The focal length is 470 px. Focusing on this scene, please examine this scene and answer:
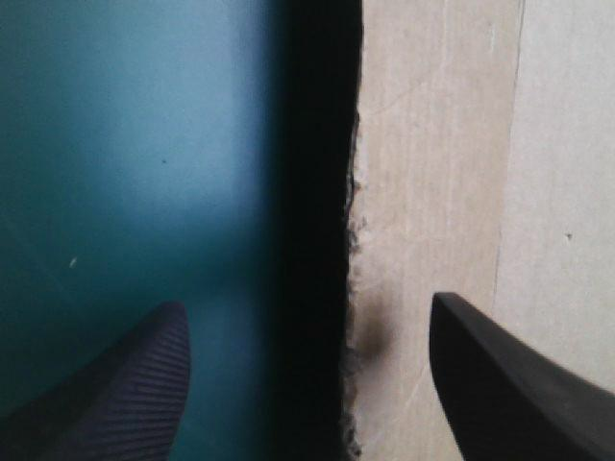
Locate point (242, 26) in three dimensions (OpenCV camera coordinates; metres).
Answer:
(-0.018, -0.053, 0.140)

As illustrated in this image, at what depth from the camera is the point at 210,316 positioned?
0.147 metres

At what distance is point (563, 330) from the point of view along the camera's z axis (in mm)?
226

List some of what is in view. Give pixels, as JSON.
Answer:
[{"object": "box", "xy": [432, 144]}]

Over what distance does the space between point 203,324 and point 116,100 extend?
2.76 inches

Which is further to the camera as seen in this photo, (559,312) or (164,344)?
(559,312)

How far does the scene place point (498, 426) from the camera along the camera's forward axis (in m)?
0.083

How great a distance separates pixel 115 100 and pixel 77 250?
0.042m

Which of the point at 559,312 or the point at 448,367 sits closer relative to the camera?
the point at 448,367

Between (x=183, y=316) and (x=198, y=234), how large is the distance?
3.4 centimetres

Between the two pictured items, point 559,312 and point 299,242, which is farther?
point 559,312

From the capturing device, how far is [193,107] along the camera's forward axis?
0.137m

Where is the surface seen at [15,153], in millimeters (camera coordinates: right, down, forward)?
(-72, -13, 120)

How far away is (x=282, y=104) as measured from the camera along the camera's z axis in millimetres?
148

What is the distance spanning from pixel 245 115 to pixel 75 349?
0.082 metres

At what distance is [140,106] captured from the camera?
131mm

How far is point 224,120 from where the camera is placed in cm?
14.1

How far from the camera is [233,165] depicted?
144mm
